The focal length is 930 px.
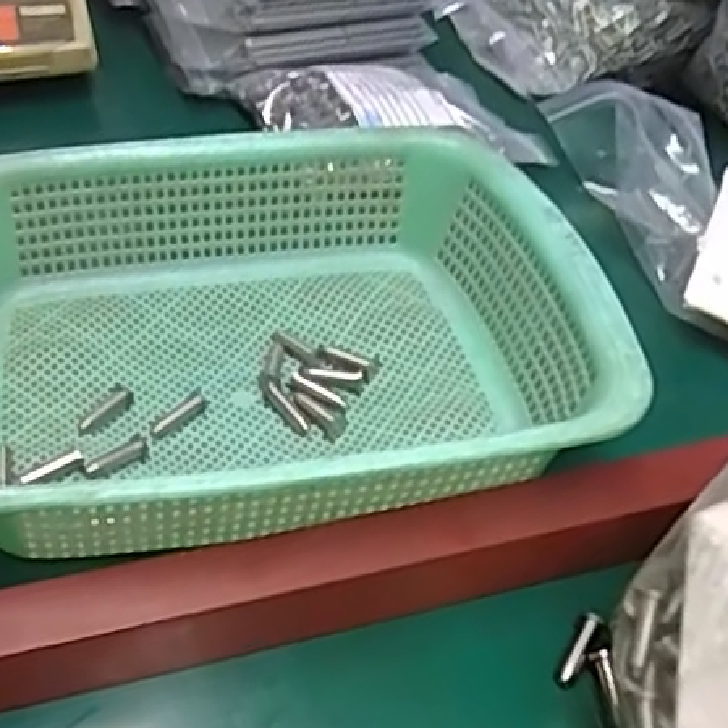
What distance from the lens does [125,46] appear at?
2.231ft

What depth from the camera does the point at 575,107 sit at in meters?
0.615

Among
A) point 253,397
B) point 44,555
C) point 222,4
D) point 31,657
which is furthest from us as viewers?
point 222,4

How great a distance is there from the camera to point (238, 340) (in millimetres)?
479

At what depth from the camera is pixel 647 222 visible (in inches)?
21.67

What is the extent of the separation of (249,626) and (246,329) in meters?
0.183

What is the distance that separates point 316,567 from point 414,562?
0.123 feet

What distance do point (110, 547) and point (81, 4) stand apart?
47.1cm

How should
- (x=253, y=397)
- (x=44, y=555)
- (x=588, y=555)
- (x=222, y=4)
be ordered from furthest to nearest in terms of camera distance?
(x=222, y=4)
(x=253, y=397)
(x=588, y=555)
(x=44, y=555)

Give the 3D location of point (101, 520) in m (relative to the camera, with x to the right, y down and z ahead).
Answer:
(-0.098, 0.058, 0.336)

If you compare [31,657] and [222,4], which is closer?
[31,657]

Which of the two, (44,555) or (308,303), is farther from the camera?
(308,303)

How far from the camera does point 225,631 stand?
0.339m

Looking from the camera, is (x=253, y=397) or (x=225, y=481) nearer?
(x=225, y=481)

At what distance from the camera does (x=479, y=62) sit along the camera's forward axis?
74.2 cm

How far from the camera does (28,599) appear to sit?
0.313 metres

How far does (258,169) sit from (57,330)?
0.436ft

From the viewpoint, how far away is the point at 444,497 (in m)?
0.380

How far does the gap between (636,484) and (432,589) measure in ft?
0.307

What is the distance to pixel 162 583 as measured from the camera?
0.330 meters

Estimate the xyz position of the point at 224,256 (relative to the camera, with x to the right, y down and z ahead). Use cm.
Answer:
(-7.7, -5.9, 50.1)

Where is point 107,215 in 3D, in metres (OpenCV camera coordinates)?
(-0.132, -0.076, 0.464)

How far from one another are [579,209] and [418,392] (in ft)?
0.789
